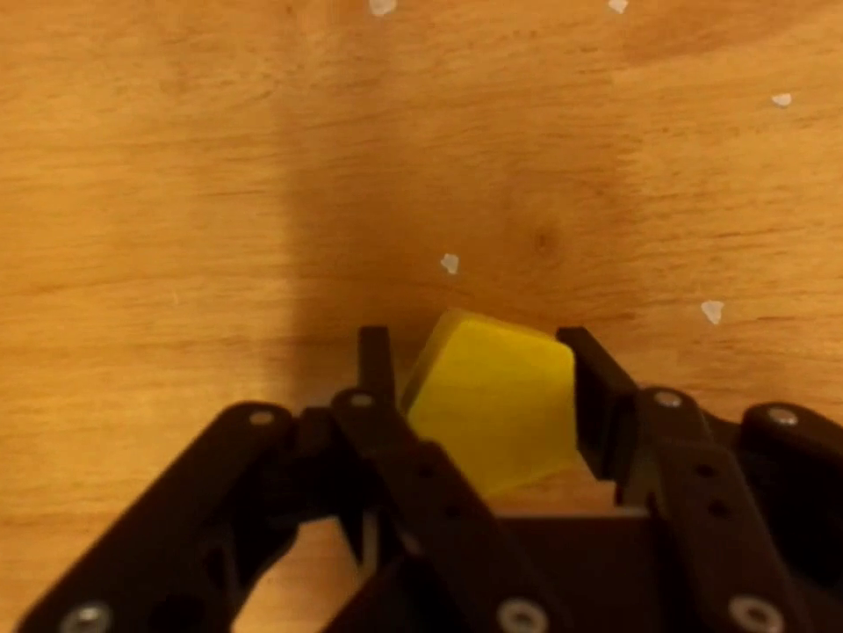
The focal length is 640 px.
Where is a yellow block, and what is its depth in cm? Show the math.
Pixel: (489, 392)
Opposite edges: (409, 385), (574, 430)
Size in the image = sqrt((574 - 409)^2 + (430 - 385)^2) = 171 px
Real size ≈ 3.9 cm
Depth = focal length * real size / size in the image = 640 * 3.9 / 171 = 14.6 cm
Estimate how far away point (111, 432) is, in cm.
19.6
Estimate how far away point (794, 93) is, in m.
0.18
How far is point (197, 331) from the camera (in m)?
0.19
